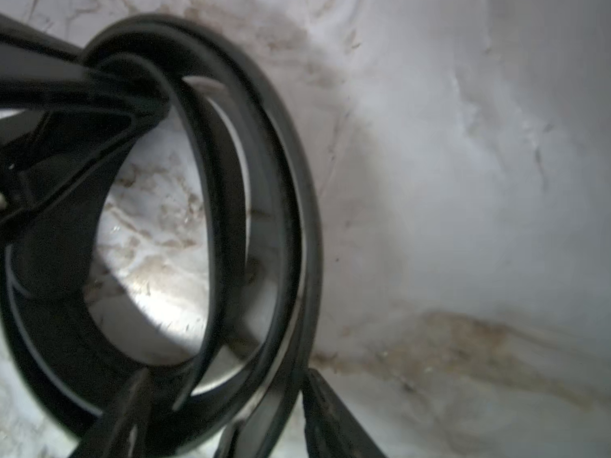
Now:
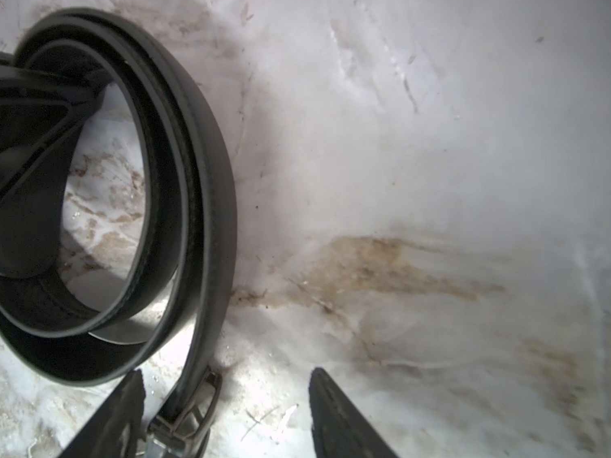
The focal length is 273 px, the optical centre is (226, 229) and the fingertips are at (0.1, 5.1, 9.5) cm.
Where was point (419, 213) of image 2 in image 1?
[534, 301]
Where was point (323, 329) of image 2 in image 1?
[400, 409]
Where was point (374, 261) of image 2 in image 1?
[472, 345]
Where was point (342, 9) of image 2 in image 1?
[470, 58]
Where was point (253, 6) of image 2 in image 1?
[361, 35]
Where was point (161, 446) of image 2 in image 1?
out of view
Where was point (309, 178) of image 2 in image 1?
[406, 238]
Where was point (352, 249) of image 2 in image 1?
[446, 326]
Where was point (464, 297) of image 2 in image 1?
[576, 403]
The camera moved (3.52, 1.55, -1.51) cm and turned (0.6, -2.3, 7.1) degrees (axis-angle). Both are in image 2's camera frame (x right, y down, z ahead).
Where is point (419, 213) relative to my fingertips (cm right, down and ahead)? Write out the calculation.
Match in image 1: (534, 301)
Lens distortion: small
With the camera's turn undone = (534, 301) rotated by (-0.6, 2.3, -7.1) degrees = (568, 266)
Disparity in x = 568 - 419 = 149 px
Pixels from centre = 568 - 226 = 342 px
Depth = (focal length * move right - pixels from centre * move ahead) / disparity = (273 * 3.52 - 342 * (-1.51)) / 149 = (960.96 - (-516.42)) / 149 = 1477.38 / 149 = 9.9 cm
Right of the camera = (x - centre x) * depth / focal length = (419 - 226) * 9.9 / 273 = 7.0 cm
Down from the camera = (y - centre y) * depth / focal length = (213 - 229) * 9.9 / 273 = -0.6 cm
Offset = (right, down, depth) - fingertips = (7.0, -0.6, 9.9) - (0.1, 5.1, 9.5) = (6.9, -5.7, 0.4) cm
Is that point where the fingertips would close? no
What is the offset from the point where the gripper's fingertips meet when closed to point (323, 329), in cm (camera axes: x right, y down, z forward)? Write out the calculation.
Match in image 1: (400, 409)
Lens distortion: small
With the camera's turn undone = (400, 409) rotated by (-0.6, 2.3, -7.1) degrees = (439, 394)
Disparity in x = 439 - 323 = 116 px
Pixels from centre = 439 - 226 = 213 px
Depth = (focal length * move right - pixels from centre * move ahead) / disparity = (273 * 3.52 - 213 * (-1.51)) / 116 = (960.96 - (-321.63)) / 116 = 1282.59 / 116 = 11.1 cm
Right of the camera: about 3.9 cm
Down from the camera: about 3.8 cm
Offset = (right, down, depth) - fingertips = (3.9, 3.8, 11.1) - (0.1, 5.1, 9.5) = (3.8, -1.3, 1.6) cm
Is that point where the fingertips would close? no
